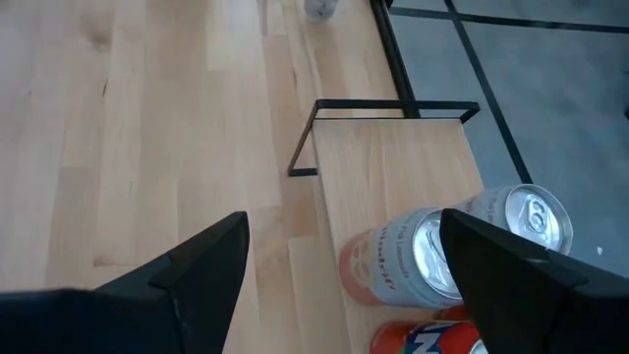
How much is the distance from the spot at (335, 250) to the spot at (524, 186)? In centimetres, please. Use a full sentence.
The direct distance between the spot at (335, 250) and the spot at (524, 186) works out to 16.3 centimetres.
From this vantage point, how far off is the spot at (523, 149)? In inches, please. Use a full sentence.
The spot at (523, 149) is at a depth of 70.1 inches.
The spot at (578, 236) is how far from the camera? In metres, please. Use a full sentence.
In this image, the depth of the spot at (578, 236) is roughly 1.657 metres.
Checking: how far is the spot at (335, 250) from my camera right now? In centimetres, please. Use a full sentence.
The camera is separated from the spot at (335, 250) by 30.2 centimetres.
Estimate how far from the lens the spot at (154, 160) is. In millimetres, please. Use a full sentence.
The distance from the camera to the spot at (154, 160) is 437 millimetres.
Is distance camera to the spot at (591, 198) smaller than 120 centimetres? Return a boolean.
False
